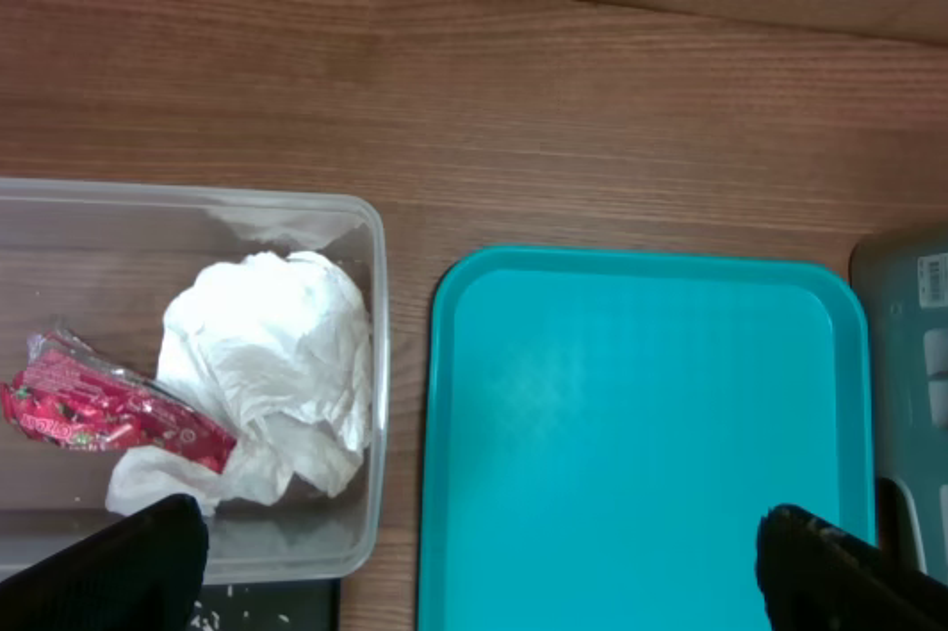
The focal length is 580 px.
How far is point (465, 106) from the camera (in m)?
0.408
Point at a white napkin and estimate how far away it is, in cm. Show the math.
Pixel: (266, 341)
Edges: (238, 264), (238, 498)
Apparent size = 498 − 264 = 234 px
Real size ≈ 13.9 cm
Depth = focal length × real size ÷ apparent size = 580 × 13.9 ÷ 234 = 34.5 cm
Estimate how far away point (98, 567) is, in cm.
7.0
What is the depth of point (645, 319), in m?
0.403
